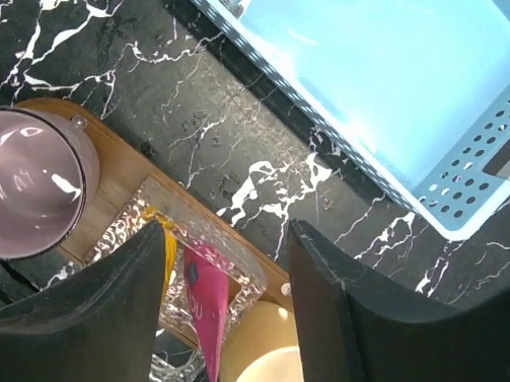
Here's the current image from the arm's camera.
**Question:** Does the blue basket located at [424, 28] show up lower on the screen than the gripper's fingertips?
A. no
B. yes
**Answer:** A. no

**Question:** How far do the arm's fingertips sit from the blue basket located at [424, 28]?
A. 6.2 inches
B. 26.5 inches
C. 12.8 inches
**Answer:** C. 12.8 inches

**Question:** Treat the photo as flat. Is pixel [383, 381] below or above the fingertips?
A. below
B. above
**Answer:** A. below

